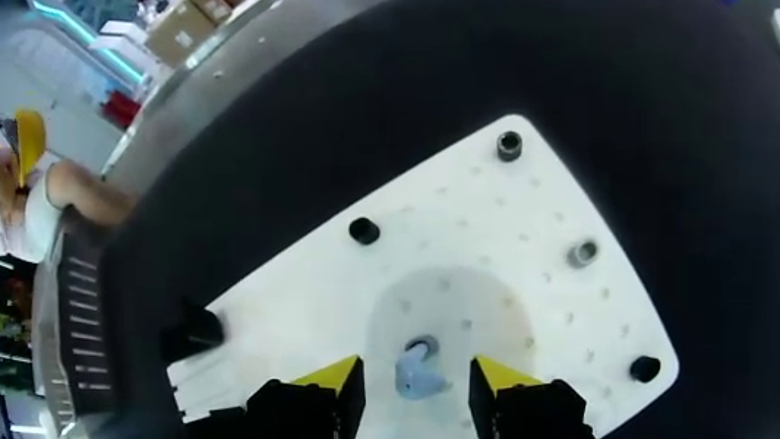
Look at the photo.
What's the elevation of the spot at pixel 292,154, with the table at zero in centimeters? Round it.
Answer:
0
